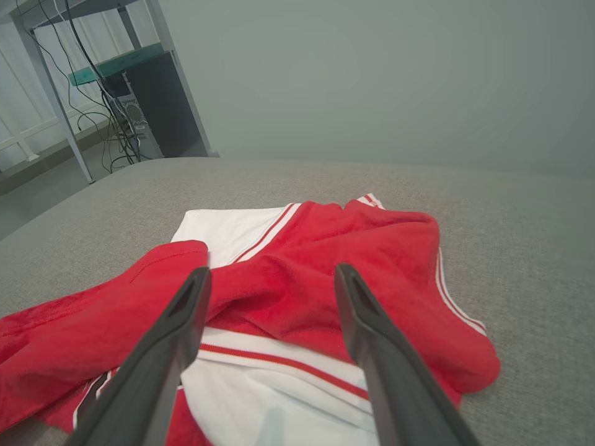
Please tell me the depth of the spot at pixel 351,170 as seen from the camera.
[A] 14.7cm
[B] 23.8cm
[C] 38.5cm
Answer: C
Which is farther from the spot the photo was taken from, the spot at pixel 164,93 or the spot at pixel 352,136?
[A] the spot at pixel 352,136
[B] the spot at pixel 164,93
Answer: B
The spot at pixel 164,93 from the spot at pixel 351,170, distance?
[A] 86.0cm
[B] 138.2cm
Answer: B
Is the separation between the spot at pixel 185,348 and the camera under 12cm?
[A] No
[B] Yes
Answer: B
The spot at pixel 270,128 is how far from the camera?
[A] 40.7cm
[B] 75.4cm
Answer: B
